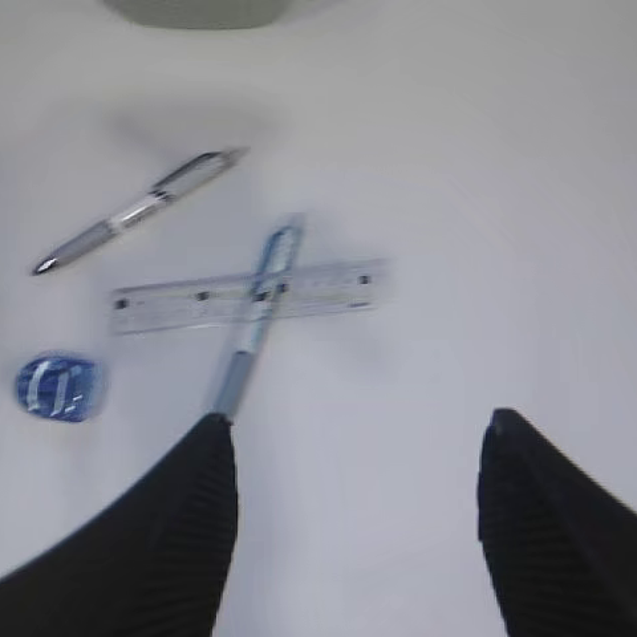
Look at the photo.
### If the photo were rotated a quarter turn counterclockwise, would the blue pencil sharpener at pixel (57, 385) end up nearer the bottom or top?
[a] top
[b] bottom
b

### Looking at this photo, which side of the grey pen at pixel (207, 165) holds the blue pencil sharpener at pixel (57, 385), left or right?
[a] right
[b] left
b

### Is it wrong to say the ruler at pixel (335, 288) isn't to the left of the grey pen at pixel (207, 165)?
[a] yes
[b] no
b

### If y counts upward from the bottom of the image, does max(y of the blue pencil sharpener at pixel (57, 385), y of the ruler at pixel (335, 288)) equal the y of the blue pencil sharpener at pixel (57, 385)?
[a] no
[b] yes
a

